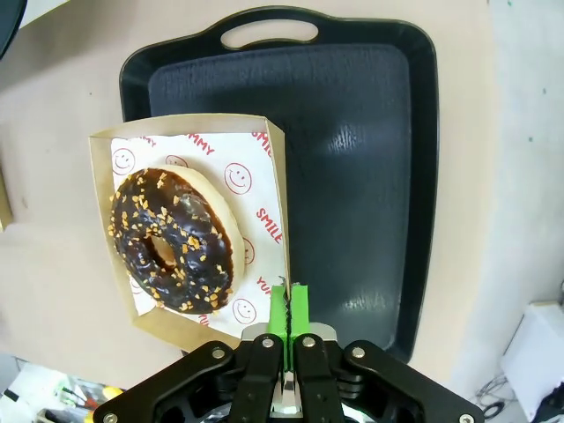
Pixel <458, 44> has a depth from the camera of 24.3 centimetres.
The cardboard box near <255, 181> lies at roughly 15.7 centimetres from the camera.
The chocolate-glazed donut near <172, 239> lies at roughly 15.8 centimetres from the camera.
The distance from the camera to pixel <270, 367> is 9.0 centimetres.
Checking pixel <393, 184> against pixel <263, 290>, the farther from the camera turns out to be pixel <393, 184>.
